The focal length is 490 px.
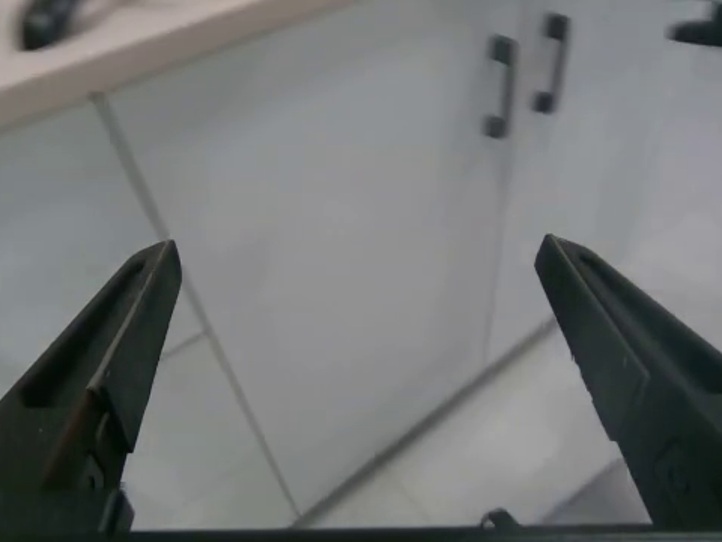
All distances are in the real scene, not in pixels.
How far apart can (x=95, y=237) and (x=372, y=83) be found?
241 millimetres

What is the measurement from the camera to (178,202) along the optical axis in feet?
1.126

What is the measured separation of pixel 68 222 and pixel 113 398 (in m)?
0.264

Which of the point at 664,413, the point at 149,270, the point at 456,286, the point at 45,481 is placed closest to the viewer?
the point at 45,481

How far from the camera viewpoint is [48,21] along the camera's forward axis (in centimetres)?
27.5

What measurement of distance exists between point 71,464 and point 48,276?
0.951 ft

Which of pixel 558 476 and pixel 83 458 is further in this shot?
pixel 558 476

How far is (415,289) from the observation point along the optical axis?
59.4 cm

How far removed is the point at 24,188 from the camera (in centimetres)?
27.5

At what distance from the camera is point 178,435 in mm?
465

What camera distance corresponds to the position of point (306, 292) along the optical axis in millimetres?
477

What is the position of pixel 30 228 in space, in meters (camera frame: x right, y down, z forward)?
(-0.204, -0.027, 0.289)

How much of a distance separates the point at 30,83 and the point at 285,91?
162 millimetres

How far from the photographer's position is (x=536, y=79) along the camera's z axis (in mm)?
535

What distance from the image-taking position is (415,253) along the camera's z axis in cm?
55.8

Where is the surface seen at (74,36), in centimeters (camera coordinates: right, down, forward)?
(-16.8, -13.7, 27.6)

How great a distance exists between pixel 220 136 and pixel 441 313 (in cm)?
40.9

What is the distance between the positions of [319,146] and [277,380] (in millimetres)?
253

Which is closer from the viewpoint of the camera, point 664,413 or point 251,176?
point 664,413

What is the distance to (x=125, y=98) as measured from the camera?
0.936ft

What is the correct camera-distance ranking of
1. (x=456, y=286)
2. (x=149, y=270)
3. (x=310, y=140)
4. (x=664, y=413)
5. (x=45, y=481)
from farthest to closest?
1. (x=456, y=286)
2. (x=310, y=140)
3. (x=149, y=270)
4. (x=664, y=413)
5. (x=45, y=481)

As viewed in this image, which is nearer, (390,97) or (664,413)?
(664,413)

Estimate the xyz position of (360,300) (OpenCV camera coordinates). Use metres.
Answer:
(-0.002, 0.032, 0.536)
